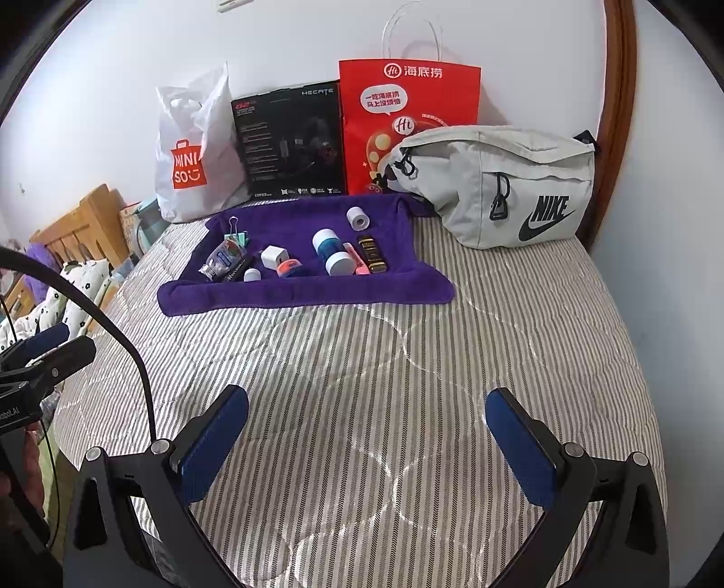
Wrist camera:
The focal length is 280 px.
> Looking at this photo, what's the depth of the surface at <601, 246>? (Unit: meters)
approximately 0.486 meters
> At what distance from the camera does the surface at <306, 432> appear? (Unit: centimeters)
approximately 23.3 centimeters
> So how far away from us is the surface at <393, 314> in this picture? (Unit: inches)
approximately 12.6 inches
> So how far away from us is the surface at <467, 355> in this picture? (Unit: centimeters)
approximately 28.0 centimeters
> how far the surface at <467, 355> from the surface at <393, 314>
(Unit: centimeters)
approximately 9.6 centimeters
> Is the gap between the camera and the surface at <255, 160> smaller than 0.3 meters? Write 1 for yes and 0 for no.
0
